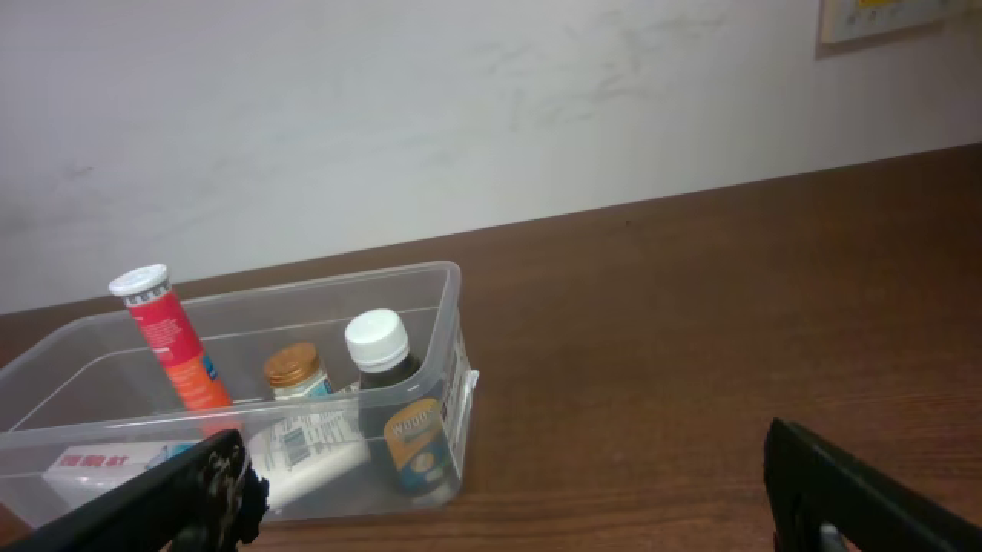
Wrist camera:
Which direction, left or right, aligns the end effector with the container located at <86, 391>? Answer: Left
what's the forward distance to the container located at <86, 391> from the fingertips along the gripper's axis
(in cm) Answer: 23.7 cm
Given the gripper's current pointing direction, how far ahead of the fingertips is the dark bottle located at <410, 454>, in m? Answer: 0.132 m
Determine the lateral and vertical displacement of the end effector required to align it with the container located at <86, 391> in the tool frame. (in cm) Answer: Left 31.3 cm, down 17.2 cm
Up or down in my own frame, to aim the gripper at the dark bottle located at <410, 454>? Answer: Down
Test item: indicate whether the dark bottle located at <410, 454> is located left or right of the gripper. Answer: Left
